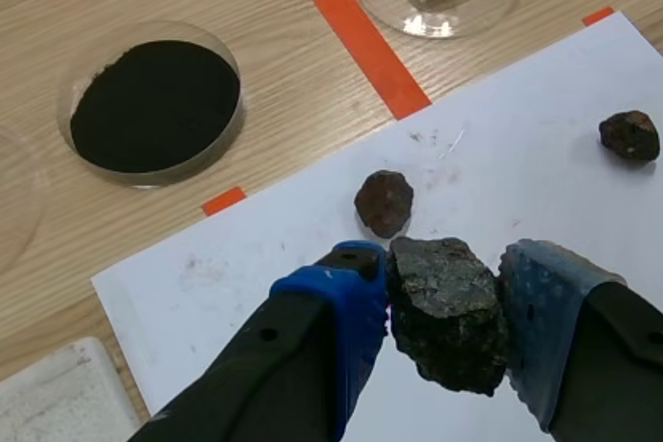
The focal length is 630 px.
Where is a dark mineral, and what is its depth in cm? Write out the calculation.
Location: (450, 329)
Endpoints: (448, 239), (448, 388)
Apparent span = 388 − 239 = 149 px
Physical span ≈ 3.1 cm
Distance = focal length × physical span / apparent span = 630 × 3.1 / 149 = 13.1 cm
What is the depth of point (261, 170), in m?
0.29
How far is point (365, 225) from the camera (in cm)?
27.7
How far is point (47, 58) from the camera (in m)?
0.32
